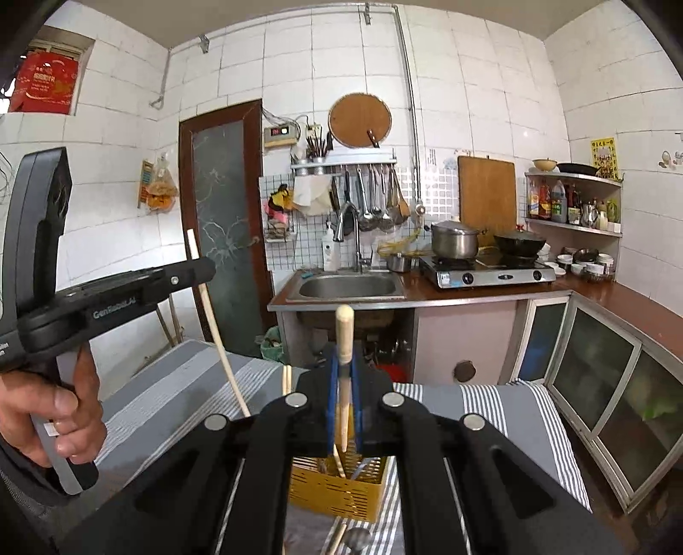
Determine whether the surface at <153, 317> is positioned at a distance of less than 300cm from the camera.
yes
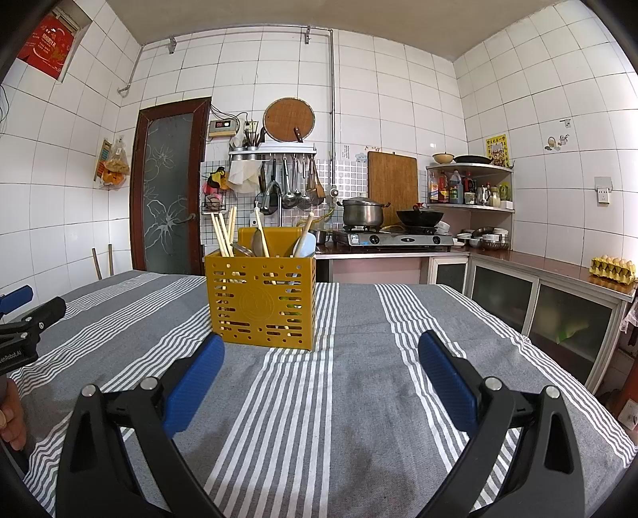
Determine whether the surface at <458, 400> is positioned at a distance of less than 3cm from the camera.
no
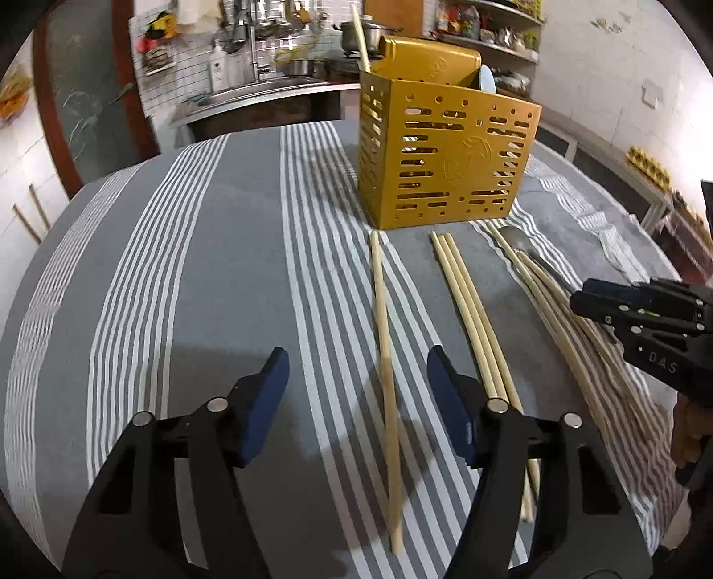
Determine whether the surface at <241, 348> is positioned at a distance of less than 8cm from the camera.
no
